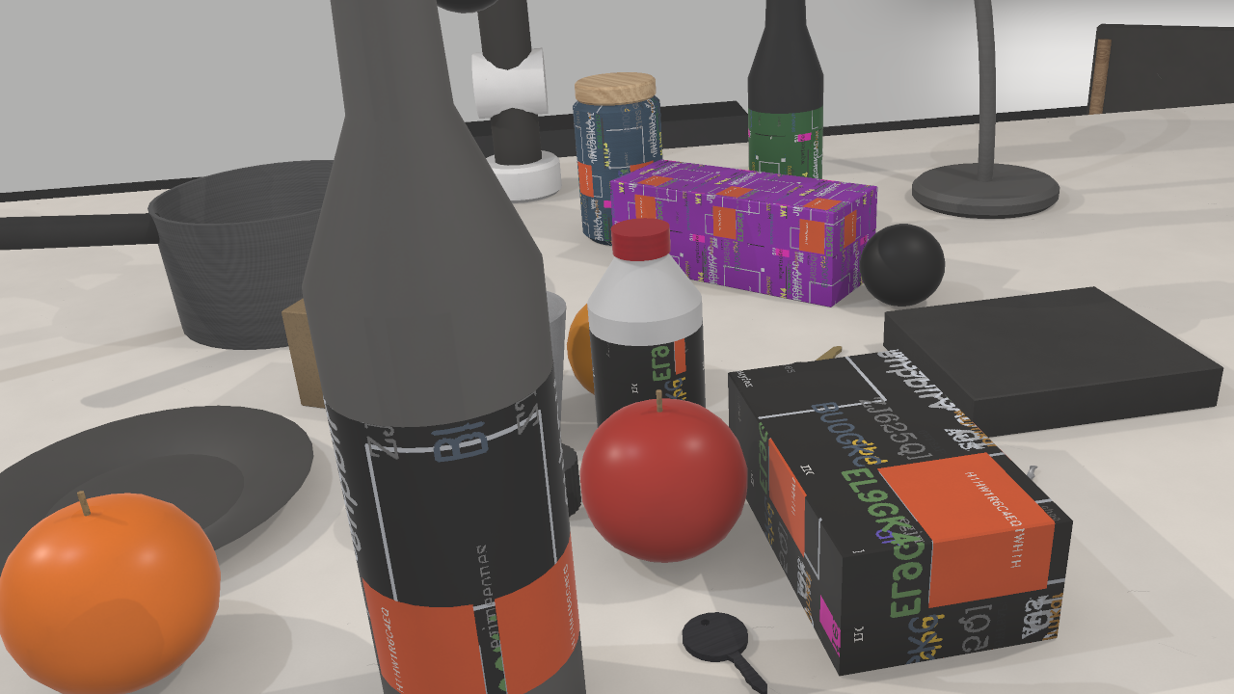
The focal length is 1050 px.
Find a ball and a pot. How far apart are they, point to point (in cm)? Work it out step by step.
Ball: at (902, 265), depth ~ 71.5 cm
Pot: at (213, 260), depth ~ 72.7 cm
Offset across the image ~ 47.4 cm
Depth offset = 72.7 - 71.5 = 1.2 cm
Distance = sqrt(offset across the image**2 + depth offset**2) = sqrt(47.4**2 + 1.2**2) = 47.4 cm
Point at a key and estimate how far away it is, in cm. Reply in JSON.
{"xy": [721, 644], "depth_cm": 43.5}
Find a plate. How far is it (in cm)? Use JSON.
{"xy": [167, 463], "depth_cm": 60.3}
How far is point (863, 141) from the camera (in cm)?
118.3
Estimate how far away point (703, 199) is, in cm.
78.9
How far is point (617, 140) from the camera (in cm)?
86.5
